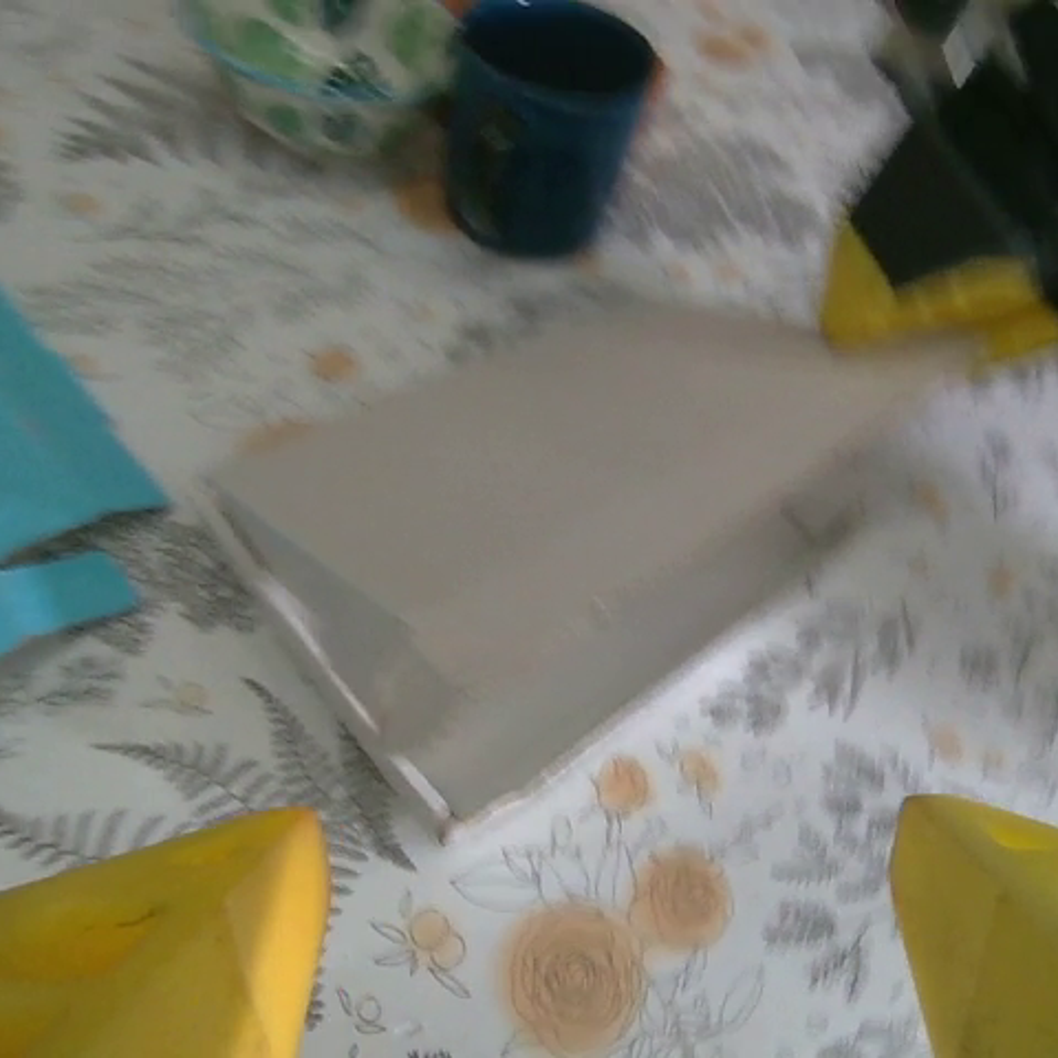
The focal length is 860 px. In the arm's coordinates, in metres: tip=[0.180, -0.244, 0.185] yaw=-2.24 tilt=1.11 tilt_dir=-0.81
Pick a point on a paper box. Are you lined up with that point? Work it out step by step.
Paper box: at (494, 552)
Where the gripper would land if lowered straight down: (441, 1032)
Error right in the picture ~ -0.007 m (measured parallel to the ground, though from here the point appears right of the landing spot)
Error up in the picture ~ 0.090 m
Picture right, in the arm's axes = (cos(yaw), sin(yaw)) = (cos(-2.24), sin(-2.24)) = (-0.620, -0.784)
Picture up, in the arm's axes = (-sin(yaw), cos(yaw)) = (0.784, -0.620)
Move = error right * picture right + error up * picture up = -0.007 * (-0.620, -0.784) + 0.090 * (0.784, -0.620) = (0.075, -0.050) m
New position = tip + move = (0.180, -0.244) + (0.075, -0.050) = (0.255, -0.294) m
Distance to move = sqrt(0.075**2 + (-0.050)**2) = 0.090 m
Lined up (within 0.02 m)? 0.090 >= 0.02, so no
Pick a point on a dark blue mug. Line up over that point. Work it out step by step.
Dark blue mug: at (554, 71)
Where the gripper would land if lowered straight down: (441, 1032)
Error right in the picture ~ 0.006 m
Error up in the picture ~ 0.379 m
Picture right, in the arm's axes = (cos(yaw), sin(yaw)) = (cos(-2.24), sin(-2.24)) = (-0.620, -0.784)
Picture up, in the arm's axes = (-sin(yaw), cos(yaw)) = (0.784, -0.620)
Move = error right * picture right + error up * picture up = 0.006 * (-0.620, -0.784) + 0.379 * (0.784, -0.620) = (0.293, -0.240) m
New position = tip + move = (0.180, -0.244) + (0.293, -0.240) = (0.473, -0.484) m
Distance to move = sqrt(0.293**2 + (-0.240)**2) = 0.379 m
Already lined up (within 0.02 m)? 0.379 >= 0.02, so no
